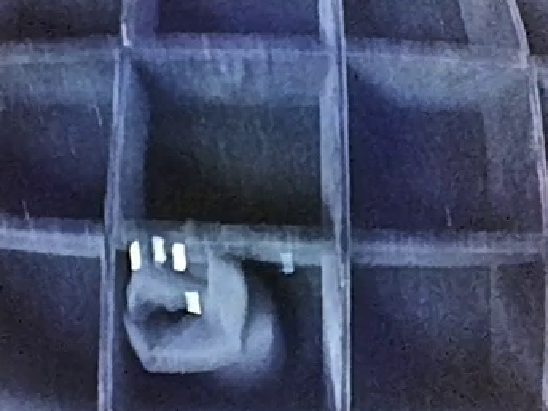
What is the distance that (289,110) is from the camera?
0.262 m

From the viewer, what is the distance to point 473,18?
267 mm

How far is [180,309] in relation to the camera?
8.02 inches

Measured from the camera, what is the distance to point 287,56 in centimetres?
21.4

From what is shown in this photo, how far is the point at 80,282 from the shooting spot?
0.796 feet

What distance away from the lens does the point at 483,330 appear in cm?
24.7

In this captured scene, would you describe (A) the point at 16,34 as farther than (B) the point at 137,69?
Yes

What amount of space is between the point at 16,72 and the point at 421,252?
0.189 m

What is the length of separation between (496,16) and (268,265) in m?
0.162

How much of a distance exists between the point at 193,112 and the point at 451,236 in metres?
0.138

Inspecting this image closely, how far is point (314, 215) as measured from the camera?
254 millimetres

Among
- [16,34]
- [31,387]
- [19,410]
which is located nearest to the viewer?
[19,410]

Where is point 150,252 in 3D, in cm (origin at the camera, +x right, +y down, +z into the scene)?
(-4.6, 1.8, 20.1)

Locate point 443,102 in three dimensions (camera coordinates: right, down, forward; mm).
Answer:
(83, -50, 254)

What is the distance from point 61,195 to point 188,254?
0.294 feet

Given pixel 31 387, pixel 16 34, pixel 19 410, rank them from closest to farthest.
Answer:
pixel 19 410
pixel 31 387
pixel 16 34

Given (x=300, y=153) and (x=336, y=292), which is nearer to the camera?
(x=336, y=292)

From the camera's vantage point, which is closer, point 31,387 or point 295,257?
point 295,257

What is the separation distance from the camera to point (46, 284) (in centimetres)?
24.2

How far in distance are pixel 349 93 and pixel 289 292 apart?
9.5cm

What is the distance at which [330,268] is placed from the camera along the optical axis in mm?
206

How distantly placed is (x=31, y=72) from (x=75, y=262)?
91mm

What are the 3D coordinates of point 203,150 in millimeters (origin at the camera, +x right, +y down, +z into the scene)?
(-34, -26, 257)
